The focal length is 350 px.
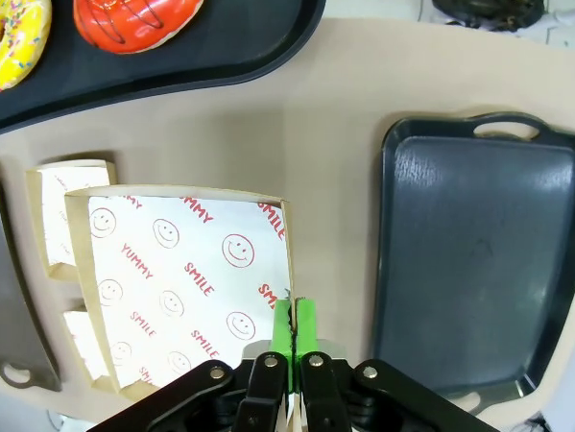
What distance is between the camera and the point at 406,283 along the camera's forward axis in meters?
0.372

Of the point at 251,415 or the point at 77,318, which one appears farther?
the point at 77,318

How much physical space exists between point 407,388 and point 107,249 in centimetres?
15.2

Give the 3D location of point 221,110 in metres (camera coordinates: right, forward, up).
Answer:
(-0.066, 0.335, 0.105)

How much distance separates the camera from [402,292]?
37.5 centimetres

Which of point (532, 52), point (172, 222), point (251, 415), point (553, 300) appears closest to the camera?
point (251, 415)

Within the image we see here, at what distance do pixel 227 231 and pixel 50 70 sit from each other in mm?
365

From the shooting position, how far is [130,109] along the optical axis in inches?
13.30

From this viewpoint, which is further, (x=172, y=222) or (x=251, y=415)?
(x=172, y=222)

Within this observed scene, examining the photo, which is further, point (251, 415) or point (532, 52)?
point (532, 52)

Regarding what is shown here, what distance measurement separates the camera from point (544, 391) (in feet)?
1.418

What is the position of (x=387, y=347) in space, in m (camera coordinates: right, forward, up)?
(0.124, 0.399, -0.161)

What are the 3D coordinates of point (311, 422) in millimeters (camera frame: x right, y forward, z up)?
(6, 76, -51)

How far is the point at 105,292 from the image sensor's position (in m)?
0.170

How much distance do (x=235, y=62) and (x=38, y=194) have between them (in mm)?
300

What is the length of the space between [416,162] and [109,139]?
329 mm

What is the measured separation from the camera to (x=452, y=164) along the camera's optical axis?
33.3cm

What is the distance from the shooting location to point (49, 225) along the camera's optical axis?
0.383 metres

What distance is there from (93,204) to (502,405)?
2.050 feet

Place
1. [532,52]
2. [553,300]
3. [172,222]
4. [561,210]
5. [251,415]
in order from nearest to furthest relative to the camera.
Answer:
[251,415], [172,222], [532,52], [561,210], [553,300]

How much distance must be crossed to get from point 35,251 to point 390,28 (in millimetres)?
518

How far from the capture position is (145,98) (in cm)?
33.4

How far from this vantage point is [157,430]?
0.073 m
